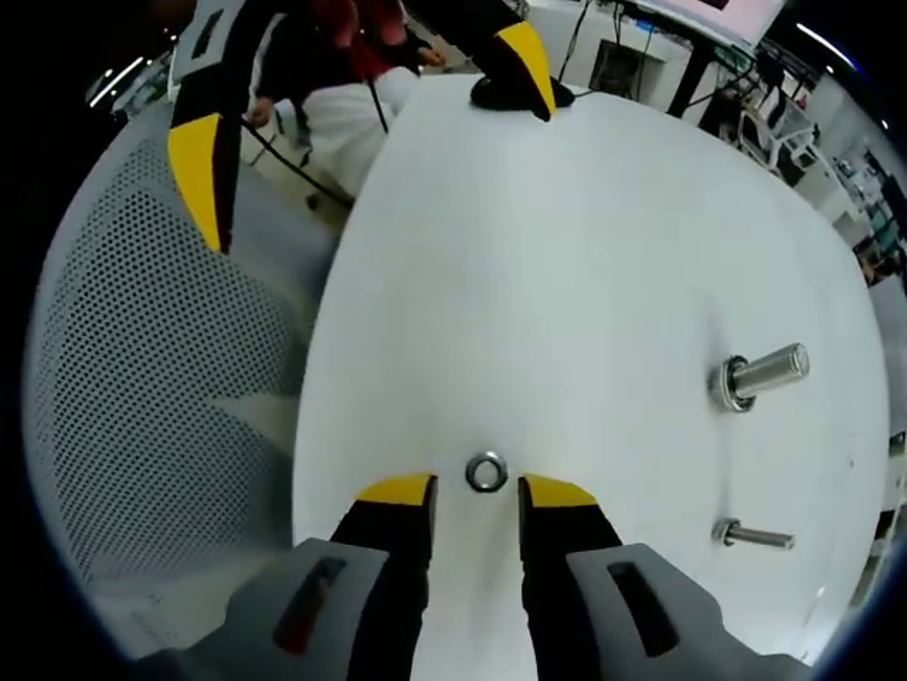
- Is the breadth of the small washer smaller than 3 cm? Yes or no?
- Yes.
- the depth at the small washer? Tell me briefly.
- Roughly 13.3 cm.
